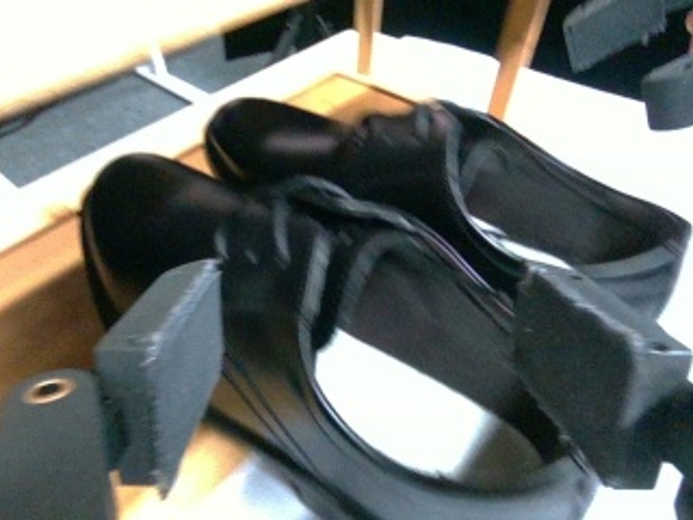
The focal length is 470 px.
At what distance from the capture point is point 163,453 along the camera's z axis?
70 millimetres

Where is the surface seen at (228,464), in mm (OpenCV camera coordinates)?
(-52, 91, 205)

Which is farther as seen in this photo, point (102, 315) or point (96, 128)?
point (96, 128)

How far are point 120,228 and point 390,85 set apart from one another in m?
0.303

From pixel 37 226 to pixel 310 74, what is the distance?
27.9cm

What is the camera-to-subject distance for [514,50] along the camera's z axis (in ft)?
1.115

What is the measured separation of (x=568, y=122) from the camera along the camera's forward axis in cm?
41.1

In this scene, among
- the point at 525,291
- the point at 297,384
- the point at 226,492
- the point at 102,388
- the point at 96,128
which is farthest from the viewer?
the point at 96,128

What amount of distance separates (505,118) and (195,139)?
0.253 m

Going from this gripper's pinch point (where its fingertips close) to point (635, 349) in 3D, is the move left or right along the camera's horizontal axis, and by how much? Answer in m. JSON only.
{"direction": "right", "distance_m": 0.036}

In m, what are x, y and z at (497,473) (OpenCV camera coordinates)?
(0.068, 0.097, 0.215)

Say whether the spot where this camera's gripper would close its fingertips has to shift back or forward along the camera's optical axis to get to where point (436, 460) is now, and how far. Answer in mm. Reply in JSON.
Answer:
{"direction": "forward", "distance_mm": 104}

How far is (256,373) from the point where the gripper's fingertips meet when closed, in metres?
0.065

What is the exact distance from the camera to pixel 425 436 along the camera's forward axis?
0.737 ft

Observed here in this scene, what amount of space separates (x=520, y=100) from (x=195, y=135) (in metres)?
0.291

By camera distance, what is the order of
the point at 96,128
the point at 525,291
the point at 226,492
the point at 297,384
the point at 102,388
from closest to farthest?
the point at 102,388, the point at 525,291, the point at 297,384, the point at 226,492, the point at 96,128

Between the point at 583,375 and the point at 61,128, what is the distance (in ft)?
6.907

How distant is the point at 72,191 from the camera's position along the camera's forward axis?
0.331m

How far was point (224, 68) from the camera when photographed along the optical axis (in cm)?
198.6

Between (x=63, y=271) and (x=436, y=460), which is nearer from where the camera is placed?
(x=436, y=460)

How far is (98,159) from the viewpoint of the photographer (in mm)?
377

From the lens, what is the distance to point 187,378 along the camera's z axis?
7.8 cm

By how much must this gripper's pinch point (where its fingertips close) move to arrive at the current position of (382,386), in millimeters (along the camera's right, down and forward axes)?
(13, 57, 127)

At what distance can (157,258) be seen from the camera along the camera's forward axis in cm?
21.2

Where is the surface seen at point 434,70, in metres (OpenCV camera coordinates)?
(0.086, -0.187, 0.467)

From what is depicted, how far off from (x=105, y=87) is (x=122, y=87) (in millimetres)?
75

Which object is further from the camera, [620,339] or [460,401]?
[460,401]
